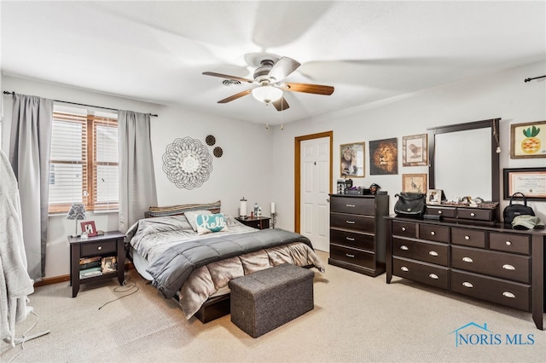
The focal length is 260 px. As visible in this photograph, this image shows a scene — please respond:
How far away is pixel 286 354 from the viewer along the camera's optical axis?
6.53ft

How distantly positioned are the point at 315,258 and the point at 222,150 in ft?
8.67

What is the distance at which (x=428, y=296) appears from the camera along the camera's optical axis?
3.00 m

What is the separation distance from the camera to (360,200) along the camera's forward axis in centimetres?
378

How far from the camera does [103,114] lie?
3.70 m

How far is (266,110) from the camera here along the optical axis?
14.8 feet

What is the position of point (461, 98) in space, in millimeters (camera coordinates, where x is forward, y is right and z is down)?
(3246, 2322, -1022)

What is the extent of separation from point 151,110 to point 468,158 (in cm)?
441

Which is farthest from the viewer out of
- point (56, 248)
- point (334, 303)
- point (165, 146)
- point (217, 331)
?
point (165, 146)

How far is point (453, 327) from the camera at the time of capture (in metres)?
2.36

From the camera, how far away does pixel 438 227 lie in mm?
2949

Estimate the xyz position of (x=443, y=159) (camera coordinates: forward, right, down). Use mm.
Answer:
(3385, 2181, -279)

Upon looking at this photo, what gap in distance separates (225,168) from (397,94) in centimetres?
308

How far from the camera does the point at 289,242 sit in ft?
10.6

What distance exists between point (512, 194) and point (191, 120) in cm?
447

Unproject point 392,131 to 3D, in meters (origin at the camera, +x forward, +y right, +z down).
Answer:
(3.93, 1.77, -0.74)

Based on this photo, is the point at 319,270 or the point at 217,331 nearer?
the point at 217,331

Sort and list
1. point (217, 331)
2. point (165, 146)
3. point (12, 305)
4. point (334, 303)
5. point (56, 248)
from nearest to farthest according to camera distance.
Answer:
point (12, 305), point (217, 331), point (334, 303), point (56, 248), point (165, 146)

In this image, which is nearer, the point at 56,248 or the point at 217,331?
the point at 217,331

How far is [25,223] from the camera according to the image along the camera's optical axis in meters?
3.07

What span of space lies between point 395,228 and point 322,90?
6.44 ft

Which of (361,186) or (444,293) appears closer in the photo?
(444,293)

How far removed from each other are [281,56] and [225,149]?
271 centimetres
